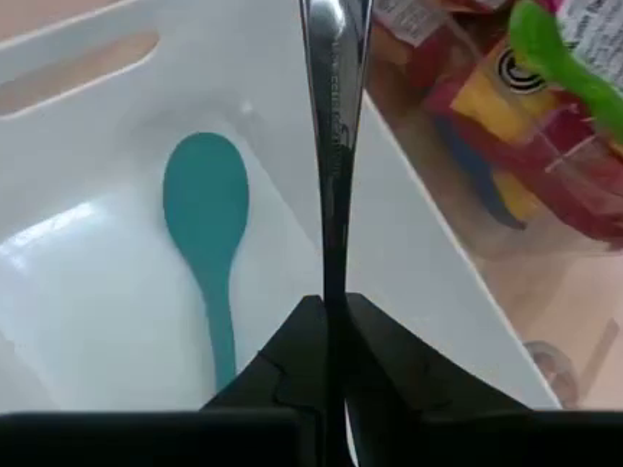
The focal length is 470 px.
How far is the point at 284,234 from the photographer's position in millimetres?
218

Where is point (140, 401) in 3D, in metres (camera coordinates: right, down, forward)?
(-0.067, 0.066, 0.181)

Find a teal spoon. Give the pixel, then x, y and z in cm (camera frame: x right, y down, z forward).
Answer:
[208, 218], at (-4.5, -0.7, 20.2)

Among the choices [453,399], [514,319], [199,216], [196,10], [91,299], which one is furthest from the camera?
[514,319]

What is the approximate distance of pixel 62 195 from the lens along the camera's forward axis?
183 mm

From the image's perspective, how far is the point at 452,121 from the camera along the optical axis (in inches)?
8.84

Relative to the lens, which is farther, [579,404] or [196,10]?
[579,404]

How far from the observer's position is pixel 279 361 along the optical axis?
0.071 meters

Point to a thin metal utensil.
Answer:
(333, 130)

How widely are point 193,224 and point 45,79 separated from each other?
0.280 ft

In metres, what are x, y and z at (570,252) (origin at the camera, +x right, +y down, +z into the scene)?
(0.157, 0.012, 0.289)

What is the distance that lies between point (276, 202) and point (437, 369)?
0.518 ft

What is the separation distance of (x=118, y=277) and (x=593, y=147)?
0.200 m

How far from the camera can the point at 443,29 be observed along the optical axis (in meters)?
0.218

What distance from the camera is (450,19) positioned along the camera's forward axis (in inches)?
8.50

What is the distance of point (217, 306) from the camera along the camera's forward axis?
19.9 centimetres

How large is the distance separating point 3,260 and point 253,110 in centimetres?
12.2

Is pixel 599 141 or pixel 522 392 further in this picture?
pixel 599 141

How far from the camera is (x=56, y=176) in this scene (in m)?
0.184
